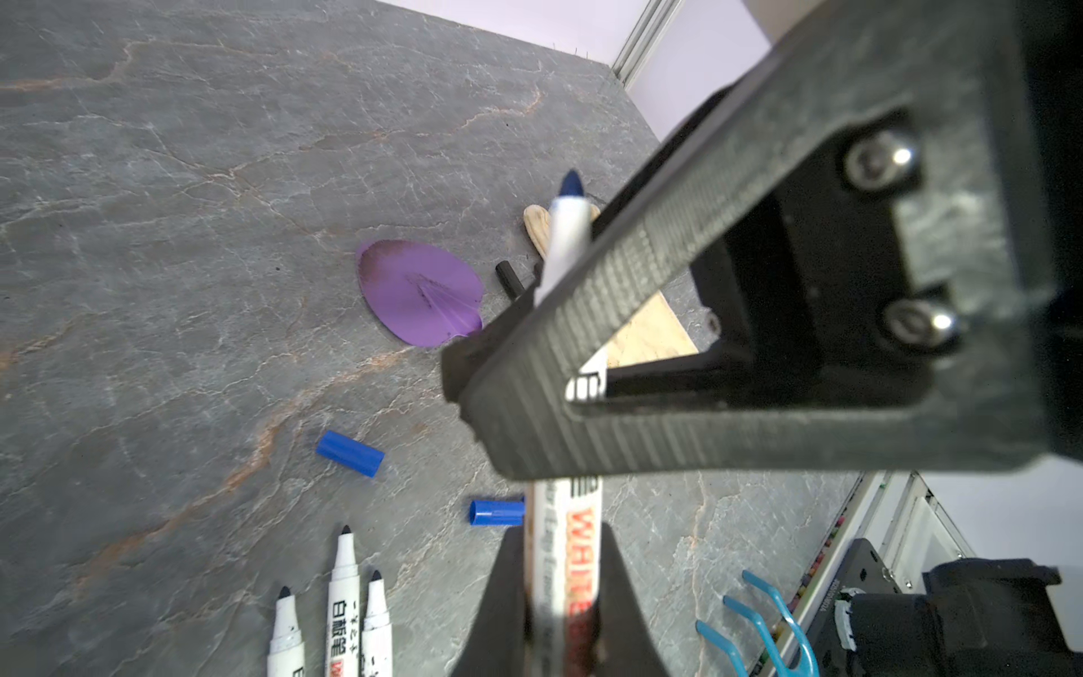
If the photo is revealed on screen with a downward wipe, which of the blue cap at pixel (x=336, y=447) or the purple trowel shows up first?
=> the purple trowel
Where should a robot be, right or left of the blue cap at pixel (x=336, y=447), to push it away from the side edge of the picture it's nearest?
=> left
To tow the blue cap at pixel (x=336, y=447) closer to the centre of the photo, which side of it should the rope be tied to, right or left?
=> right
